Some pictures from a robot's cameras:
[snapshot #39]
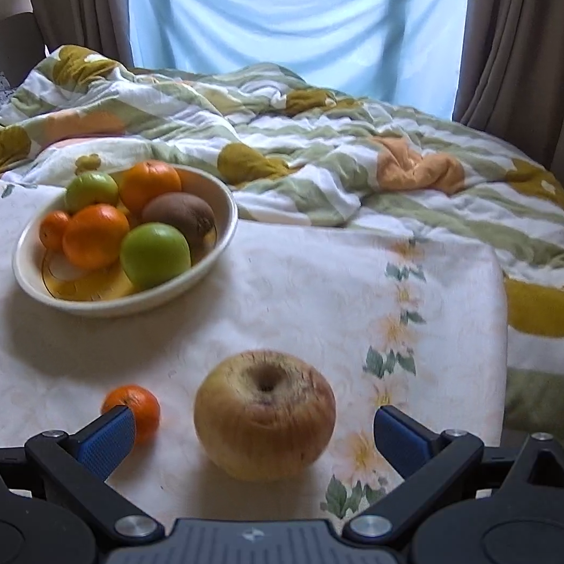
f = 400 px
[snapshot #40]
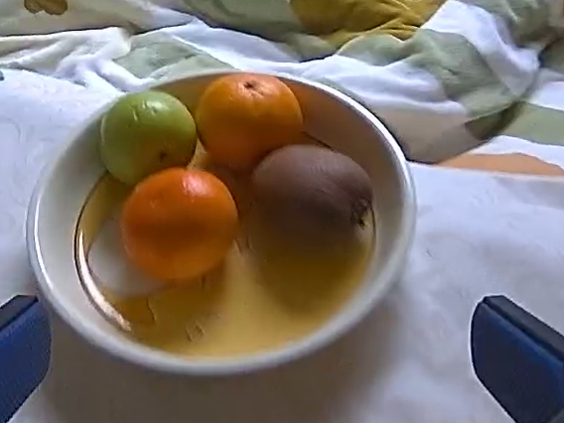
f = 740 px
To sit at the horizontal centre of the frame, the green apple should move right.
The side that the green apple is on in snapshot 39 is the left.
